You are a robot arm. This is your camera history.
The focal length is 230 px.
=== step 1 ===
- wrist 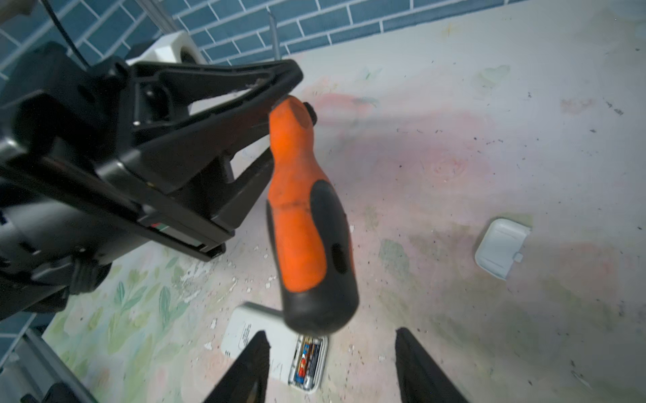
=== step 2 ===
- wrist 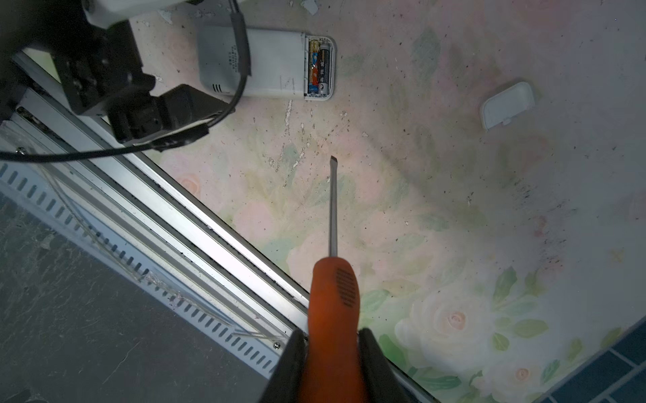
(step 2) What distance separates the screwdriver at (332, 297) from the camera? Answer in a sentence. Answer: By my estimate, the screwdriver at (332, 297) is 89 mm from the camera.
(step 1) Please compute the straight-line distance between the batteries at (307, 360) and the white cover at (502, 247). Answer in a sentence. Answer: The straight-line distance between the batteries at (307, 360) and the white cover at (502, 247) is 226 mm.
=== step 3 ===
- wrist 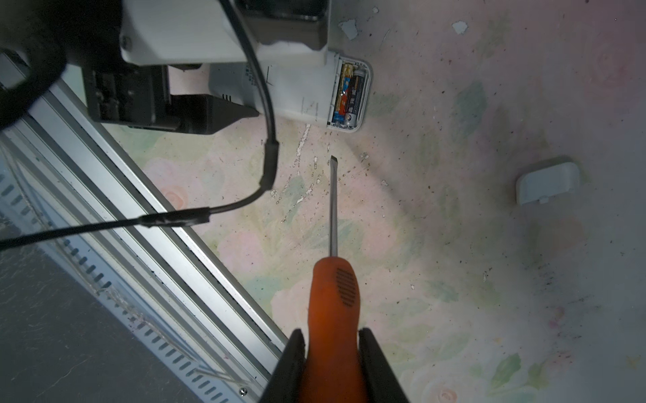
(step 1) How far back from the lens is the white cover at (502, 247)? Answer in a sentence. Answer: The range from the camera to the white cover at (502, 247) is 228 mm.
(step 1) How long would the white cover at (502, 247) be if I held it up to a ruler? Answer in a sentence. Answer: Measured end to end, the white cover at (502, 247) is approximately 56 mm.
